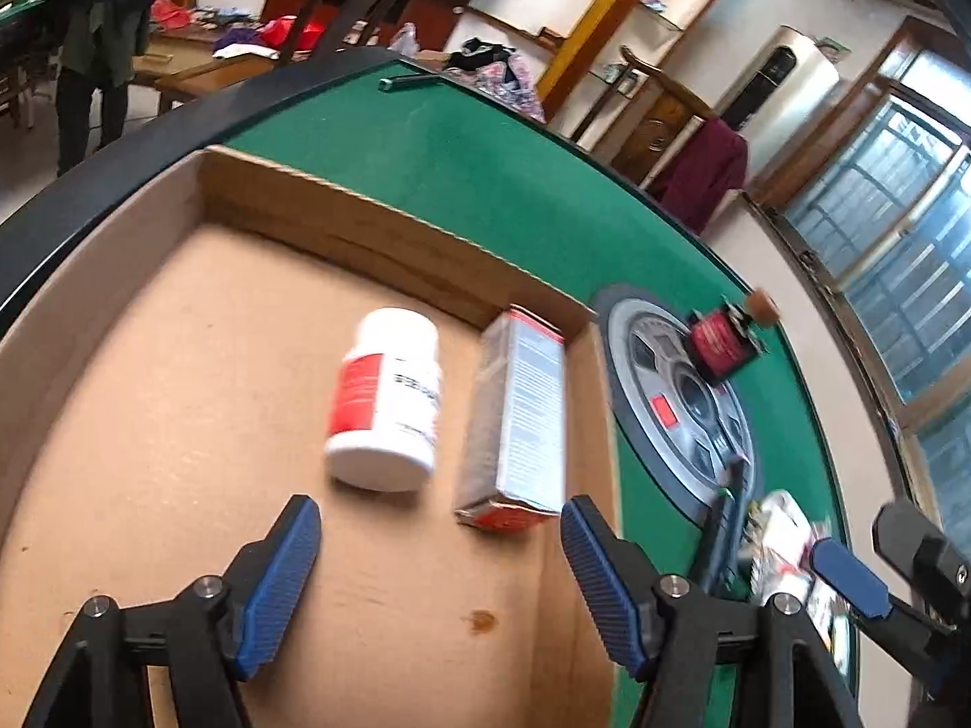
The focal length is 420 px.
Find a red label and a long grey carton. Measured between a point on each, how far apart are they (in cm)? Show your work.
Red label: at (356, 395), depth ≈ 12.7 cm
Long grey carton: at (522, 415), depth ≈ 15.3 cm
Gap in the image plane ≈ 5.7 cm
Depth gap = 15.3 - 12.7 = 2.6 cm
Straight-line distance = √(gap in the image plane² + depth gap²) = √(5.7² + 2.6²) = 6.3 cm
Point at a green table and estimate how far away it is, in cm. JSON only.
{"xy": [512, 204], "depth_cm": 31.6}
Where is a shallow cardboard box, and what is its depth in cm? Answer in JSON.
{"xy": [103, 408], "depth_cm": 11.1}
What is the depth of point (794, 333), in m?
1.156
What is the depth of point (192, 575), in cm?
10.1
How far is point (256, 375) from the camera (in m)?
0.145
